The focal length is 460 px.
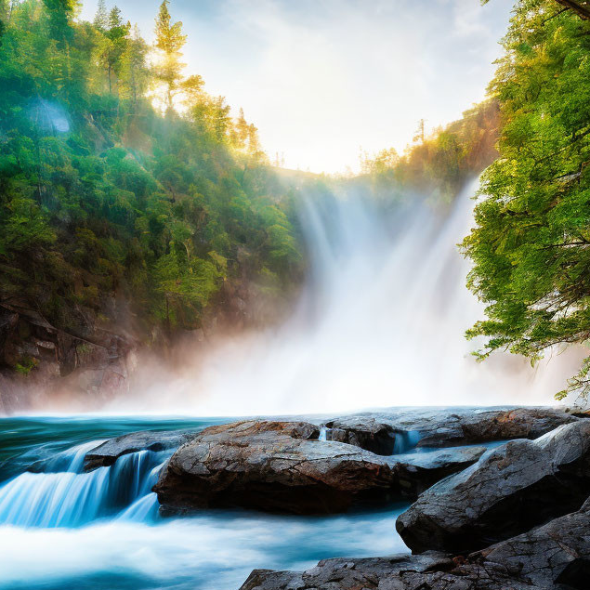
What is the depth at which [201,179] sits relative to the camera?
32.3 meters

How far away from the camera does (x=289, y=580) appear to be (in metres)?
3.68

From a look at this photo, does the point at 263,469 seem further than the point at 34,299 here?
No

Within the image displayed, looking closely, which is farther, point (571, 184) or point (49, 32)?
point (49, 32)

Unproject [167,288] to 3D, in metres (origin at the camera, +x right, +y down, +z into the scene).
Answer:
(-6.96, -0.37, 25.12)

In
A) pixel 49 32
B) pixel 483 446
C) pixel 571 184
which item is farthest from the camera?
pixel 49 32

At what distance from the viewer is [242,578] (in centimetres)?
586

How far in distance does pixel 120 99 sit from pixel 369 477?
1322 inches

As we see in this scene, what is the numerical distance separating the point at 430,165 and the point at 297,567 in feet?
128

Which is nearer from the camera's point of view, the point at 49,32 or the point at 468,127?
the point at 49,32

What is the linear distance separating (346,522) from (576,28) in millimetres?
7596

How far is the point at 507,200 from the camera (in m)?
7.12

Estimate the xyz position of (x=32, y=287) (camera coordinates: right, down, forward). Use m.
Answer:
(-11.54, -0.34, 20.06)

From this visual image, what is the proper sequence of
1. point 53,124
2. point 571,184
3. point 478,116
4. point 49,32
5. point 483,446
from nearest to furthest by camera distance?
point 571,184, point 483,446, point 53,124, point 49,32, point 478,116

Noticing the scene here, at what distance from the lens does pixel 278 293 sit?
34.2 m

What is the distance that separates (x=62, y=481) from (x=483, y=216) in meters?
8.58

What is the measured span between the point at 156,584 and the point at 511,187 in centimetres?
699

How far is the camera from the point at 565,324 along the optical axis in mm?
6481

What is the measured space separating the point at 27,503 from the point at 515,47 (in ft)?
47.9

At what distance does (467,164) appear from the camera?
37.1 metres

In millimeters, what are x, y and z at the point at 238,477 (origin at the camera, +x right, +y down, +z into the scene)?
(-854, 2720, 6954)

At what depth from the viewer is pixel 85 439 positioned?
1092 centimetres

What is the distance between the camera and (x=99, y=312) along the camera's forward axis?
2282 centimetres
